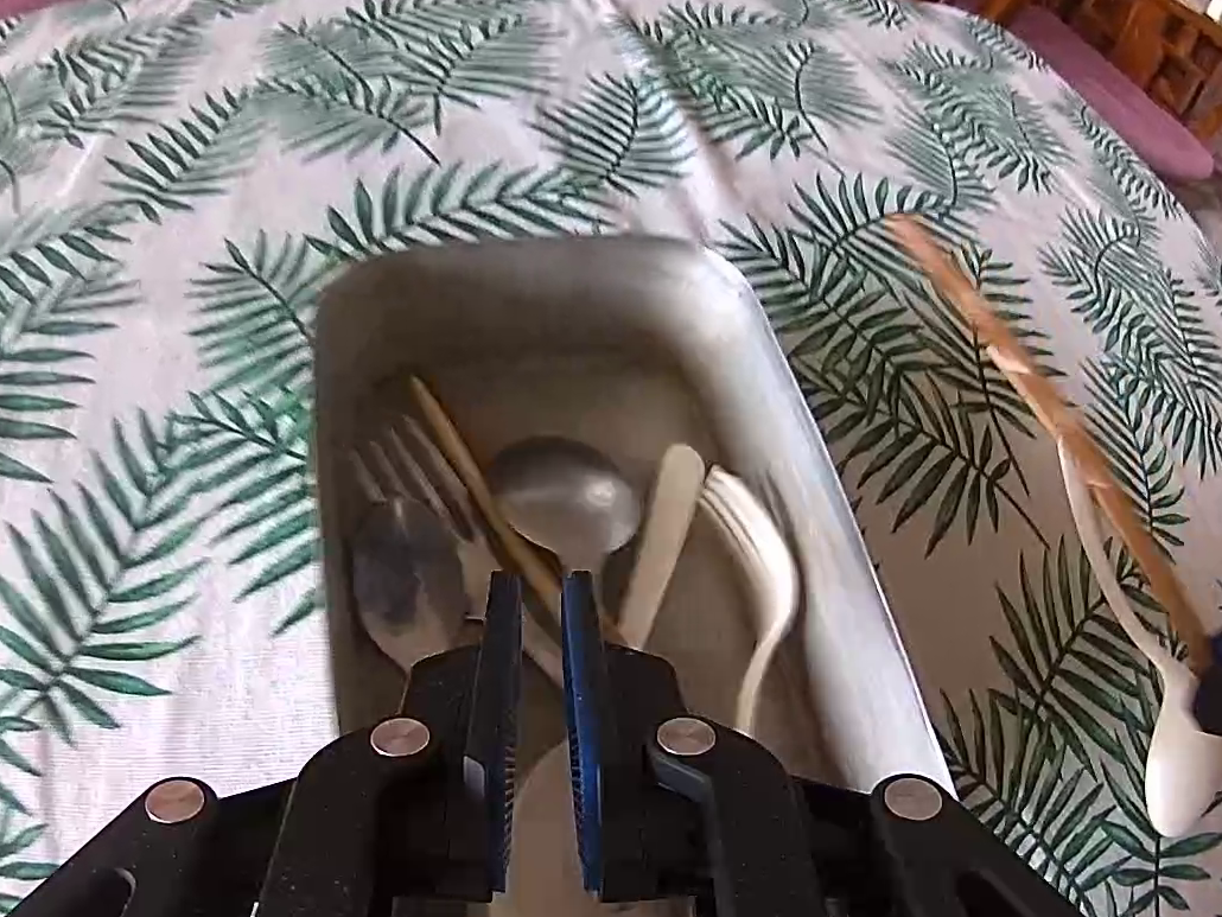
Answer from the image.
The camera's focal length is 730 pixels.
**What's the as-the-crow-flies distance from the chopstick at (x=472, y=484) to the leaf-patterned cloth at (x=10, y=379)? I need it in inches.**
Roughly 7.2 inches

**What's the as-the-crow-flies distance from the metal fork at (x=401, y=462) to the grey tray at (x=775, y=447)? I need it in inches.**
Roughly 4.2 inches

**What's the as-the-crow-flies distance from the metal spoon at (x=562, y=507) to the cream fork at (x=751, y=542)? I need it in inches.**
Roughly 2.2 inches

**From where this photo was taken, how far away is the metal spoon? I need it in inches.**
Roughly 8.3 inches

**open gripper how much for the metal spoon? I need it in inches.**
Roughly 1.8 inches

